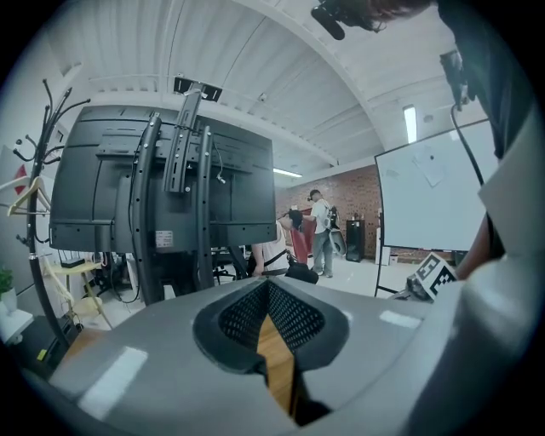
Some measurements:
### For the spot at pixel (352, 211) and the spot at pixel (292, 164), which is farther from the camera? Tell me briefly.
That would be the spot at pixel (292, 164).

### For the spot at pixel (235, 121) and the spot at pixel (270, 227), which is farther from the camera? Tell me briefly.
That would be the spot at pixel (235, 121).

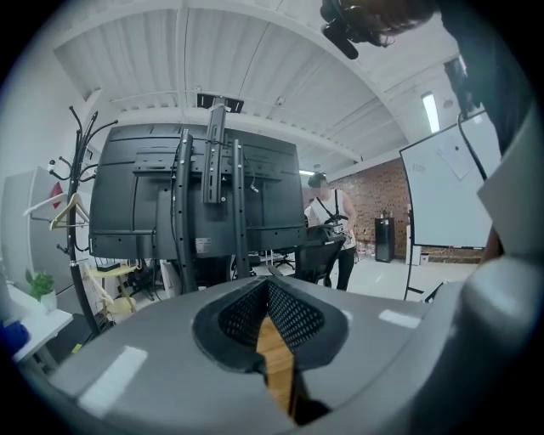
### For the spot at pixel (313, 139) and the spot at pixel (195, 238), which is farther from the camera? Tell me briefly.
That would be the spot at pixel (313, 139).

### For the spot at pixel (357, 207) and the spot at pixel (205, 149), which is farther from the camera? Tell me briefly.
That would be the spot at pixel (357, 207).

